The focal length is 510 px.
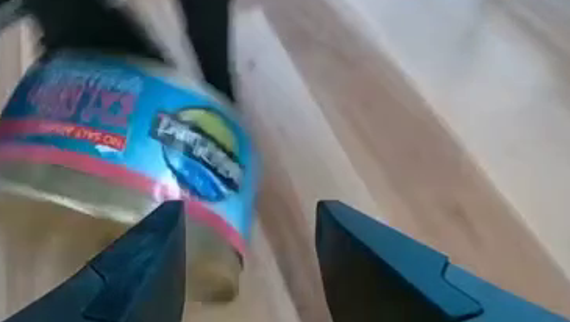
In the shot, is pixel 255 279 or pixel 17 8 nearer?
pixel 17 8

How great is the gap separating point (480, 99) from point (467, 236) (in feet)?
0.23

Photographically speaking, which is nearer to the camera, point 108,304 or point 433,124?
point 108,304

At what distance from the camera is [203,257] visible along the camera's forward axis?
5.10 inches

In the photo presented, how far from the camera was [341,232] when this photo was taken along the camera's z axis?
93 millimetres

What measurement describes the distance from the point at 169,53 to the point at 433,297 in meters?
0.21

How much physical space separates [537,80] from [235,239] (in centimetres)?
16.9

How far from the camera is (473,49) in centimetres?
25.0

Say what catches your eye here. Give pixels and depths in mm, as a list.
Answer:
- tin (117, 164): 120 mm

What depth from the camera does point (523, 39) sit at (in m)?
0.25

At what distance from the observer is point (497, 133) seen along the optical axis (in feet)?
0.72

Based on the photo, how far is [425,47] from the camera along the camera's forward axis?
25.2 cm

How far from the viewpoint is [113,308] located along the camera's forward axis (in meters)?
0.06

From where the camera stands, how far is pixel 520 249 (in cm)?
19.0

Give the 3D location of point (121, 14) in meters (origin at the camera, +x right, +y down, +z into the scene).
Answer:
(-0.048, -0.043, 0.143)

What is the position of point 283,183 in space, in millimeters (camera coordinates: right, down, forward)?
(-1, 9, 207)

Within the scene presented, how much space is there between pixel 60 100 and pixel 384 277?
9.2cm

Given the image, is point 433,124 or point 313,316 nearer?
point 313,316
